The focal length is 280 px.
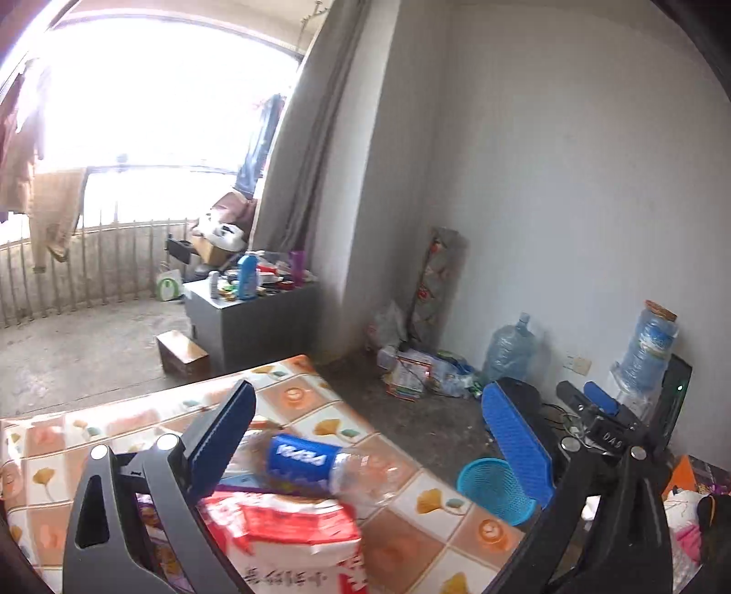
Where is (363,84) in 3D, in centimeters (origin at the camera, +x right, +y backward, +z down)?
(-1.8, -110.7, -114.2)

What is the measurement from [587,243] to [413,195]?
3.398 ft

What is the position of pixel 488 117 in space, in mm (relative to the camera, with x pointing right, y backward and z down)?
(724, -1281, -1134)

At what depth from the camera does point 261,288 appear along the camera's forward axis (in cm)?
111.8

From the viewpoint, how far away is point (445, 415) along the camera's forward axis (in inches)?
46.03

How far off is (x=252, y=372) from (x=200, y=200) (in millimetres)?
1948

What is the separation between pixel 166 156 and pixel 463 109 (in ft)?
7.108

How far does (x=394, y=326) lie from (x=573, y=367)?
1077 millimetres

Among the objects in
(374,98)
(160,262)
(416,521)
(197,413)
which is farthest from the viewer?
(160,262)

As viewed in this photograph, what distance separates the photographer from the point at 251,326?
1.058m

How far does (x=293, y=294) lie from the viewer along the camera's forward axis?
1232 mm

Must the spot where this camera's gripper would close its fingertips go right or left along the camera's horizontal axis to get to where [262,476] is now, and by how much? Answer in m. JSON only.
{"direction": "left", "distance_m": 0.119}

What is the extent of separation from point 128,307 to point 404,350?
1.928 meters

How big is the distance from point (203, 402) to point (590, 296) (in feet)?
5.407

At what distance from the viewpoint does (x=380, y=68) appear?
1.030 metres

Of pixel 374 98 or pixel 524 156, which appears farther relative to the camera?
pixel 524 156

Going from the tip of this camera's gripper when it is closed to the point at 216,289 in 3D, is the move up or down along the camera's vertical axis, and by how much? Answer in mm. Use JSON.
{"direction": "up", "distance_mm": 107}

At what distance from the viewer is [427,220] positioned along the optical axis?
1.654 metres

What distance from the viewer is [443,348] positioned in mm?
1720

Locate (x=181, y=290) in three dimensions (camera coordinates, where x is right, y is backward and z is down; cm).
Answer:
(-140.1, -178.8, -12.6)

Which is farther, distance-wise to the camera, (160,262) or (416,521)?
(160,262)

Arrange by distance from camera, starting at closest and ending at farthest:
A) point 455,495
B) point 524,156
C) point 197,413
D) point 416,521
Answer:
point 416,521, point 455,495, point 197,413, point 524,156

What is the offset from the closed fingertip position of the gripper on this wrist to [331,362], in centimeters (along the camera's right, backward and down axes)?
(-18.7, -130.9, 25.0)

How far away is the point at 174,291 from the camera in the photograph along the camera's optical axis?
1761 mm

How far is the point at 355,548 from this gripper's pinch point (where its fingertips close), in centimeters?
16.9

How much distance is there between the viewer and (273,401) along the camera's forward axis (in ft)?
1.437

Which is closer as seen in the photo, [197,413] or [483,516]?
[483,516]
